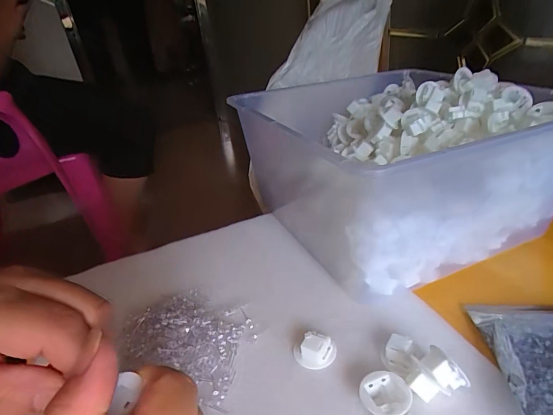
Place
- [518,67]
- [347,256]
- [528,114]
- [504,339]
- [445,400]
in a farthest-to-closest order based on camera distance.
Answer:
[518,67] > [528,114] > [347,256] > [504,339] > [445,400]

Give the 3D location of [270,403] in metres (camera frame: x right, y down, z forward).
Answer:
(-0.003, 0.137, 0.261)

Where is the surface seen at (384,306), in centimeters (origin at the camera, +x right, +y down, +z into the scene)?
(9.5, 8.6, 32.0)

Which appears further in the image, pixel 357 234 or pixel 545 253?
pixel 545 253

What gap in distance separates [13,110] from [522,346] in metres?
1.04

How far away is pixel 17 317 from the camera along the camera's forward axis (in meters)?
0.16

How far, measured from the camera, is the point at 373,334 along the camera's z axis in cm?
29.6

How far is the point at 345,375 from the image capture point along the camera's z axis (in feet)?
0.88

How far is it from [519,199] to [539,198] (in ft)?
0.11

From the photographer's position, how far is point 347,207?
309 millimetres

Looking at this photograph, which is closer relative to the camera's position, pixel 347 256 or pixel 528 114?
pixel 347 256

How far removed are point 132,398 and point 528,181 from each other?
0.35 m

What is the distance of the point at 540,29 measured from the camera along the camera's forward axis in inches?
38.36

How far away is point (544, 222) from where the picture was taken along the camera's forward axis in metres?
0.39

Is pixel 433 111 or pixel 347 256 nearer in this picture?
pixel 347 256

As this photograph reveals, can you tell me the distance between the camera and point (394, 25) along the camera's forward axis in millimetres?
1028

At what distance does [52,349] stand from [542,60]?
105.8 cm

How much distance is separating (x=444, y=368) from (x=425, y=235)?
105mm

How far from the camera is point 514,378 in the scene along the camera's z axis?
0.800 feet

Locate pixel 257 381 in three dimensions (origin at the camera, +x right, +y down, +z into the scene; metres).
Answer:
(-0.013, 0.128, 0.276)

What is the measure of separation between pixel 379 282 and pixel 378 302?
24 mm

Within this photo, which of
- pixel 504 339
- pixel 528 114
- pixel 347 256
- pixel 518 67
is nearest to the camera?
pixel 504 339

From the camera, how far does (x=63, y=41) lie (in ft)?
6.25
